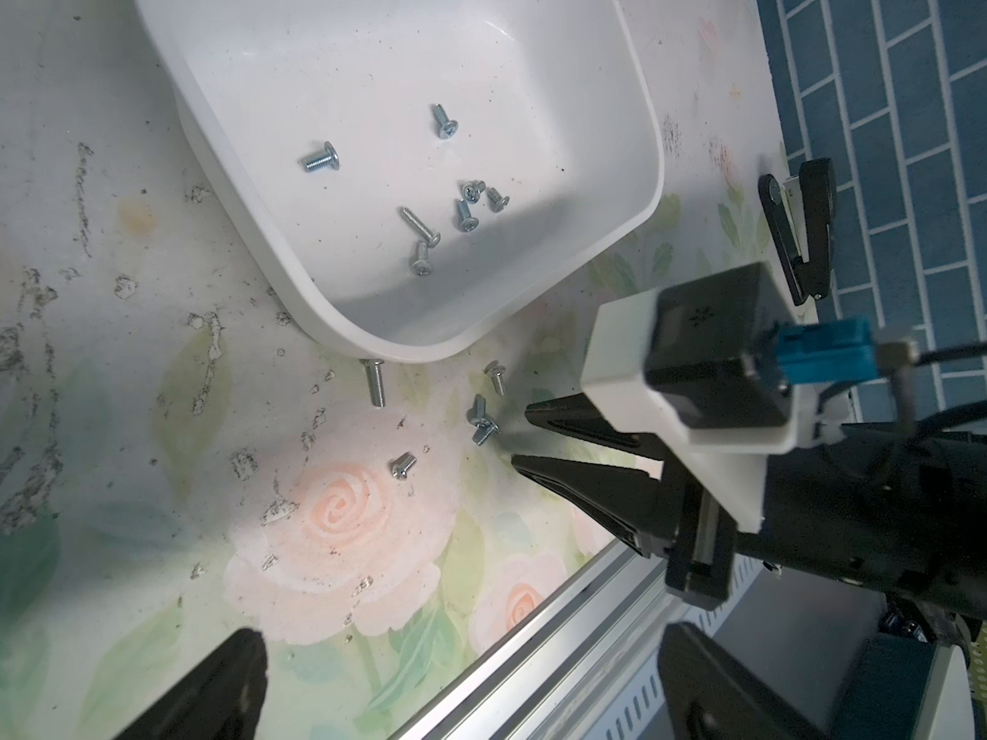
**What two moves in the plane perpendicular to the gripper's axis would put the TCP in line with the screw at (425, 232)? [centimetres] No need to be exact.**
left: 2 cm, up: 6 cm

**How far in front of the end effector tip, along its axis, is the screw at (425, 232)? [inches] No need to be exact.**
~7 in

